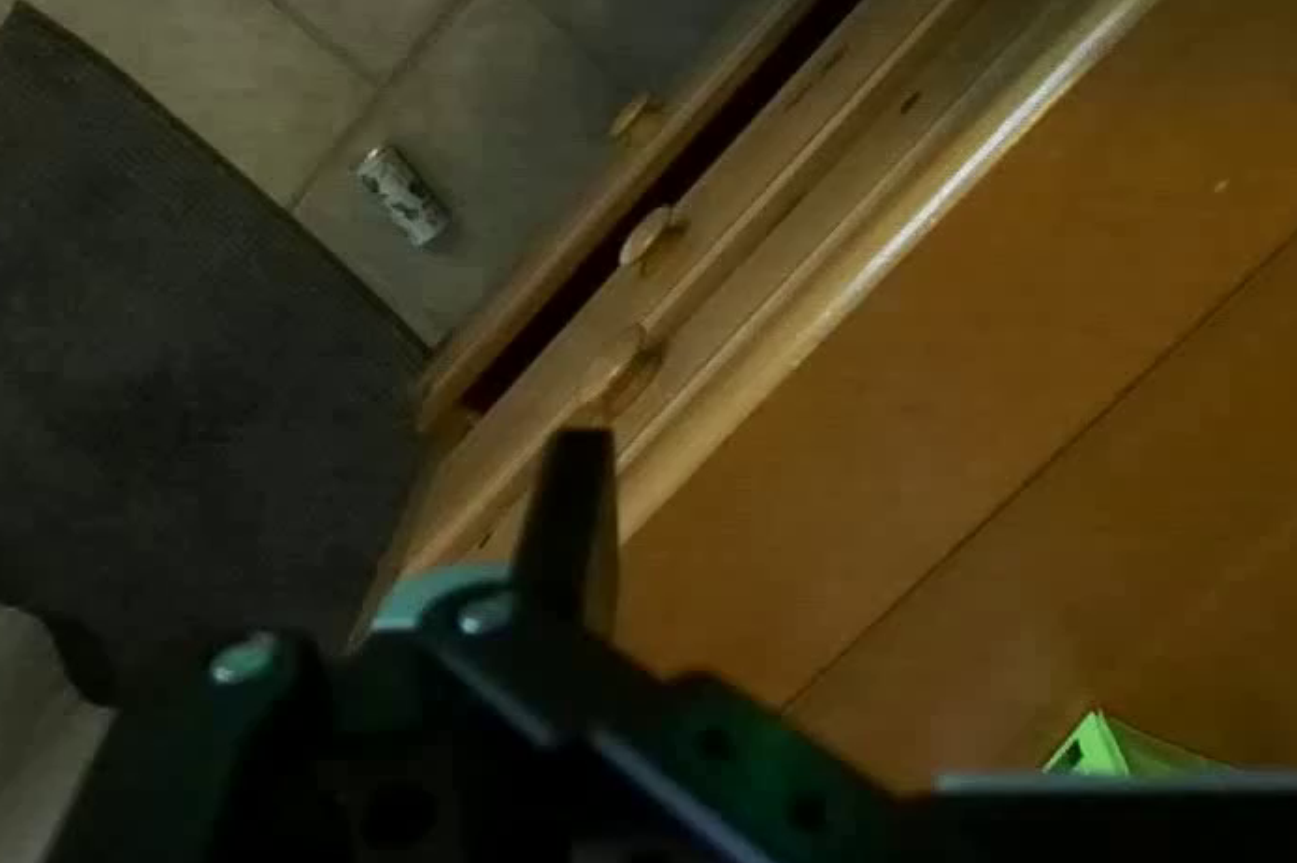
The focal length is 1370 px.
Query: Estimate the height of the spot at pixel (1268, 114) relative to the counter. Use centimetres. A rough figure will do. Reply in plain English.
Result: Its height is 0 centimeters.
